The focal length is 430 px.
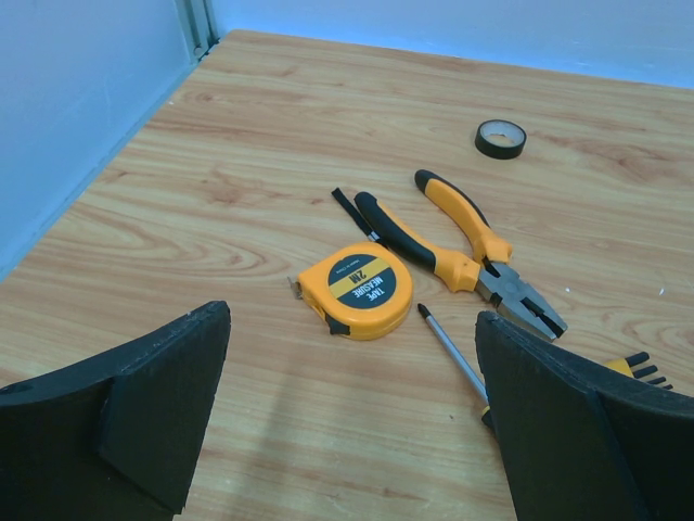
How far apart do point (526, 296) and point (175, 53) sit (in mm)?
490

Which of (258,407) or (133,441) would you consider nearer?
(133,441)

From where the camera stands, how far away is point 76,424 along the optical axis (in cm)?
6.9

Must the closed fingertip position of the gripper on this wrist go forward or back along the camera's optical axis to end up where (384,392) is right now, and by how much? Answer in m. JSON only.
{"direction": "forward", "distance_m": 0.082}

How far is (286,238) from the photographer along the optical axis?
300 millimetres

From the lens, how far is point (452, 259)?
0.870 ft

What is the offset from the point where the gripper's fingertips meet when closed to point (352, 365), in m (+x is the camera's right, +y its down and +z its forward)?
(0.000, 0.039, 0.091)

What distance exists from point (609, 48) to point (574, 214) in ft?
0.854

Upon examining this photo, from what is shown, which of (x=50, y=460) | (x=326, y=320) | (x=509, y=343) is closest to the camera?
(x=50, y=460)

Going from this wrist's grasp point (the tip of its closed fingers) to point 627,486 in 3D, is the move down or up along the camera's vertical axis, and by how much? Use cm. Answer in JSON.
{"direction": "down", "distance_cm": 1.7}

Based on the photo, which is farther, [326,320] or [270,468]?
[326,320]

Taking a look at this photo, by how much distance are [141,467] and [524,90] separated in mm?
467

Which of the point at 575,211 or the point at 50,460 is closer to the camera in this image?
the point at 50,460

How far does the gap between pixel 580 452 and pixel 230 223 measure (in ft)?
0.890

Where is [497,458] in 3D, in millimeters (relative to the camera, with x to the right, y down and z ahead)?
(72, 97, 211)

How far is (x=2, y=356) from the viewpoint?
23.8cm

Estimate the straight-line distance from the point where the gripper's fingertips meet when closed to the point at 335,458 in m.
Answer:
0.098

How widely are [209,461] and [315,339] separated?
0.084 meters

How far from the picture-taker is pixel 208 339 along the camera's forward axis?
13.0 centimetres

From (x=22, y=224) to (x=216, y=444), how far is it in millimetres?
275

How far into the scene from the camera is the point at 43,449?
2.44 inches

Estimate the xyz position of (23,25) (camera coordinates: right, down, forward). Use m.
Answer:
(-0.246, -0.178, 0.313)

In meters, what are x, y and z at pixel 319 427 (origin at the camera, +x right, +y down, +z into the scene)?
(-0.018, 0.084, 0.219)

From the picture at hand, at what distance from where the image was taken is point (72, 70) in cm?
36.4

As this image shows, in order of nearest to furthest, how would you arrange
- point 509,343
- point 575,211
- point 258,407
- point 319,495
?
point 509,343, point 319,495, point 258,407, point 575,211

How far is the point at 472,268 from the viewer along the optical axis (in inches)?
10.32

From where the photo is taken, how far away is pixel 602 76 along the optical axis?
1.568ft
